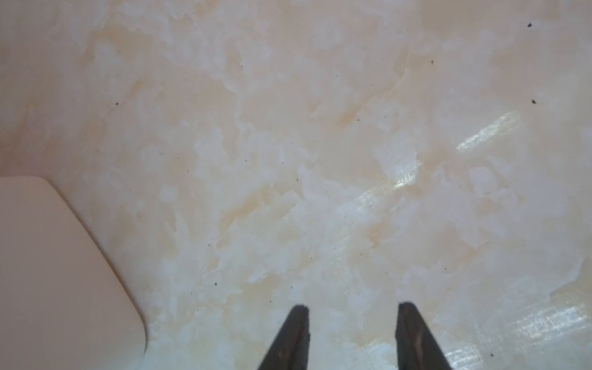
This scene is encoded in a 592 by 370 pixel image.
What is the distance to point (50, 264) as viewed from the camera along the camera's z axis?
271 mm

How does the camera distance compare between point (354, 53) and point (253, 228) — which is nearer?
point (354, 53)

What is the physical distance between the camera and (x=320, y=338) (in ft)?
0.75

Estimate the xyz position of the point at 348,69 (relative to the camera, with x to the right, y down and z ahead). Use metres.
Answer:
(0.035, -0.072, 0.204)

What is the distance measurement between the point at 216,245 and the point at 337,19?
0.18 m

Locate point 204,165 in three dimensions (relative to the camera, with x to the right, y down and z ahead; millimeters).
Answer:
(-67, -16, 257)

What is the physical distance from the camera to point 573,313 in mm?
165

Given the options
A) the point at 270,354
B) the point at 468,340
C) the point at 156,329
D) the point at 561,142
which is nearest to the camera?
the point at 270,354

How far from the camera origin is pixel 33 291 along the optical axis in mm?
253

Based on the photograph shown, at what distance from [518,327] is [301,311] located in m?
0.15

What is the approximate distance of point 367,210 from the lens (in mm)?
208

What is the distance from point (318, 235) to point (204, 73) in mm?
142

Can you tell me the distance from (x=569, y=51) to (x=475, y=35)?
0.168ft

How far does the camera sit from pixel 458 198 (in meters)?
0.18

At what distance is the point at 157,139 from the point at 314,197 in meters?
0.14

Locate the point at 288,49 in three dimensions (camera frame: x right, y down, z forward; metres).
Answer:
(-0.005, -0.089, 0.220)

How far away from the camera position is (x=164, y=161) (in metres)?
0.27

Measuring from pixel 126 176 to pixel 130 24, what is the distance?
0.381 ft

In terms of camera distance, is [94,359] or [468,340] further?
[94,359]

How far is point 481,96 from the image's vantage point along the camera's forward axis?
172mm

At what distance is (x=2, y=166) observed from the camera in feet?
1.14

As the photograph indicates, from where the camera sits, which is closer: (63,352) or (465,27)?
(465,27)

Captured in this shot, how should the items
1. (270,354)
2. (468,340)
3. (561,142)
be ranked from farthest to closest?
(468,340) > (561,142) > (270,354)
